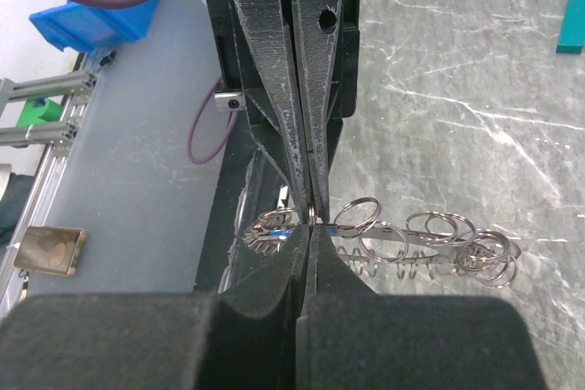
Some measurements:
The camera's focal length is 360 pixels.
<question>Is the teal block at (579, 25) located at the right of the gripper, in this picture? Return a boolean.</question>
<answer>true</answer>
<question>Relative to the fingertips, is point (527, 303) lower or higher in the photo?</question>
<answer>lower</answer>
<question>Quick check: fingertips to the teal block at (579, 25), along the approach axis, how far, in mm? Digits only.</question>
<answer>322</answer>
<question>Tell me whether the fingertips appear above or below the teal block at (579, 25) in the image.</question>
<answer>below</answer>
